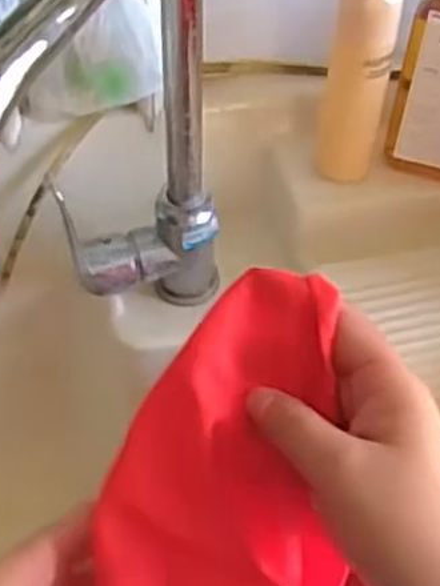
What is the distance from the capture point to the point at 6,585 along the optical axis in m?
0.31

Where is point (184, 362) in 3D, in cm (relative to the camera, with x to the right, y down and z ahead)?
(-1.3, 2.6, 33.0)

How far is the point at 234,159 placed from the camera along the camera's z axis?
0.70 m

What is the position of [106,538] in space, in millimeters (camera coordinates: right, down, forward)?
(-42, 91, 319)

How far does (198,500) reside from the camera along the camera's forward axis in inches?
12.78

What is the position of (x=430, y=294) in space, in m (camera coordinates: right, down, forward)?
(0.151, 0.002, 0.632)

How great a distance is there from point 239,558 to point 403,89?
1.306 feet

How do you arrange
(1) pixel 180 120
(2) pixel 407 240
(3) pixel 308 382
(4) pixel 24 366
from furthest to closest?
(4) pixel 24 366 > (2) pixel 407 240 > (1) pixel 180 120 > (3) pixel 308 382

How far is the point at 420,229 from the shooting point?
25.91 inches

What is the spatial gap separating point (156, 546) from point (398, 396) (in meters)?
0.10

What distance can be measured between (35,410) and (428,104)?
0.42 meters

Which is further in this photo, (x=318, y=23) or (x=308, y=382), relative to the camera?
(x=318, y=23)

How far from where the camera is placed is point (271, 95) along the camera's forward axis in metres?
0.69

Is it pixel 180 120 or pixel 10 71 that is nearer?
pixel 10 71

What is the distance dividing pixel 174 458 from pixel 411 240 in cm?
38.1

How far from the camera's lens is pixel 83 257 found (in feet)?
1.98

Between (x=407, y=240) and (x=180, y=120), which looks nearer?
(x=180, y=120)

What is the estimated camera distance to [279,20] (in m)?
0.67

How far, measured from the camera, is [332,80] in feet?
1.98

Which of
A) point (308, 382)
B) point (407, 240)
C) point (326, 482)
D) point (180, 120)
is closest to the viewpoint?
point (326, 482)

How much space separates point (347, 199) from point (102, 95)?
0.20m

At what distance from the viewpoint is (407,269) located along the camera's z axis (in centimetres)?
64.6

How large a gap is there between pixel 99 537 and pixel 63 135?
0.39m
